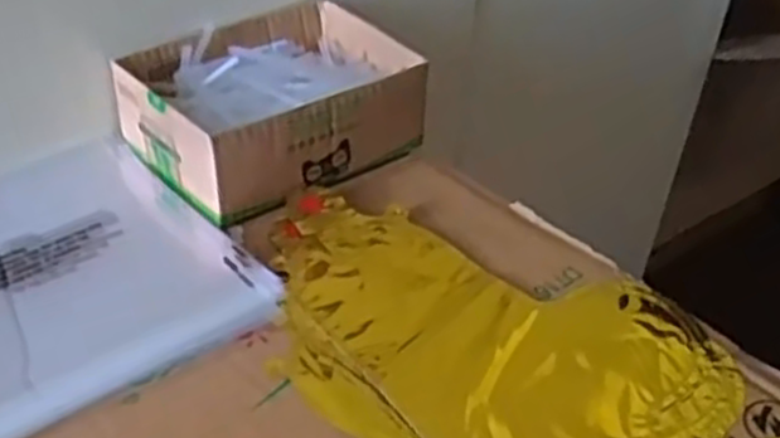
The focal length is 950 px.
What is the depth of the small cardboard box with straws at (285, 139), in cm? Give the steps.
Opposite edges: (134, 153), (427, 63)
Physical size ≈ 22.1 cm
Size in pixels = √((427 − 134)² + (153 − 63)²) = 307 px
Depth = focal length × physical size ÷ size in pixels = 950 × 22.1 ÷ 307 = 68.4 cm
